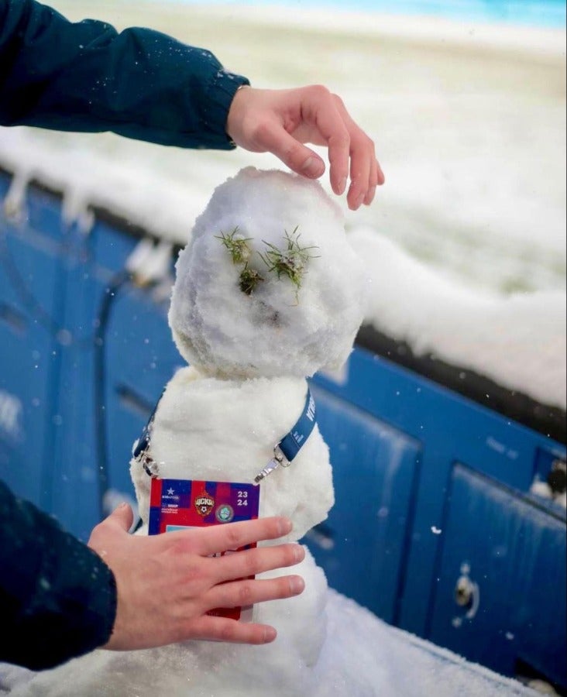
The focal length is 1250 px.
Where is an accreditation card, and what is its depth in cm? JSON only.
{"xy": [204, 513], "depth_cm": 125.2}
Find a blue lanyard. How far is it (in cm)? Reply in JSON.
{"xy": [280, 449], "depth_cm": 126.3}
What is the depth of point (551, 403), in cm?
165.7
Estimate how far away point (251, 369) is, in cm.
128.6
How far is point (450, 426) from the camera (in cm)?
174.4
